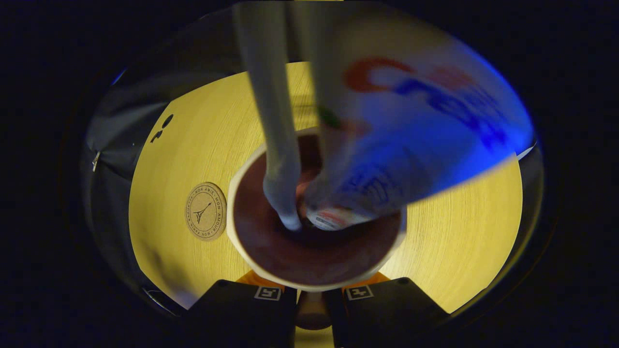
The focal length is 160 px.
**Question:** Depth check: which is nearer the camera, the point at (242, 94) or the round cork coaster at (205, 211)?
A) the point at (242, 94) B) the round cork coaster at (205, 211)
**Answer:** B

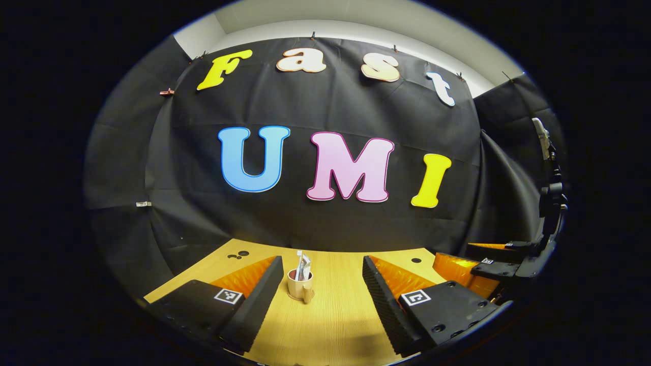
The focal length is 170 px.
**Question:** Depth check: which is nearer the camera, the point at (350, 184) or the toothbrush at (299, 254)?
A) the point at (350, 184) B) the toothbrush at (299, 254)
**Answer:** B

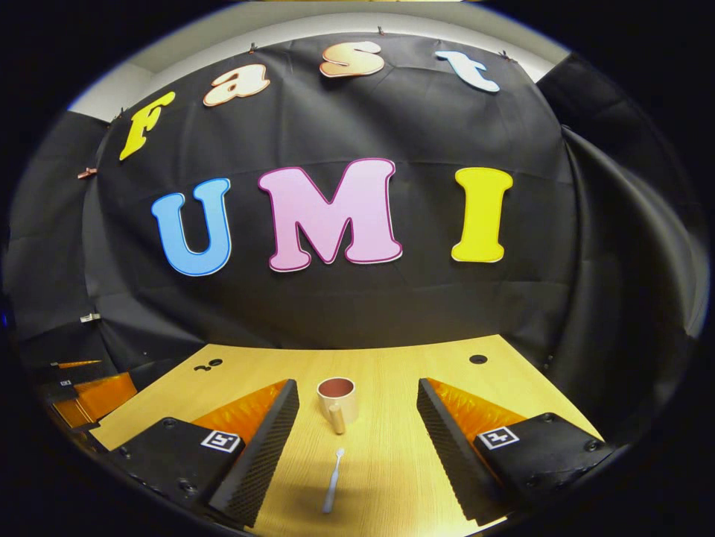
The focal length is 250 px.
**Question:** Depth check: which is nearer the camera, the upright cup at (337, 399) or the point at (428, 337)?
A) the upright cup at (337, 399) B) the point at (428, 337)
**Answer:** A

